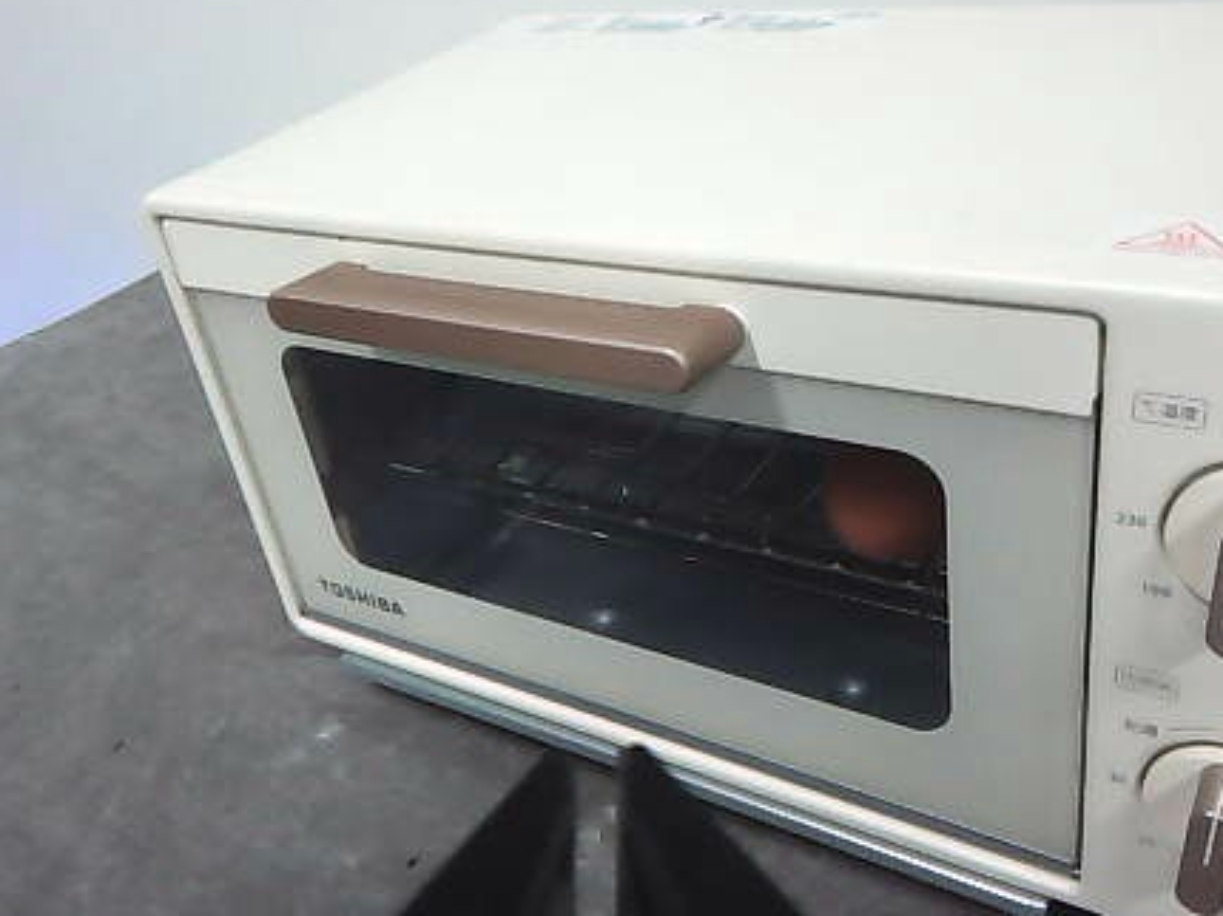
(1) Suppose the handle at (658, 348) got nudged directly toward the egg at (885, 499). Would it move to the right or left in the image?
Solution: right
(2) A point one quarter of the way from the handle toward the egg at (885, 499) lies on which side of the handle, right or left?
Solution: right
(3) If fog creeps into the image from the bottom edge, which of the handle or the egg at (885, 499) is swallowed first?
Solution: the egg
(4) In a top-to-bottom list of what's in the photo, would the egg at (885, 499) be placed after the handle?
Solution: yes
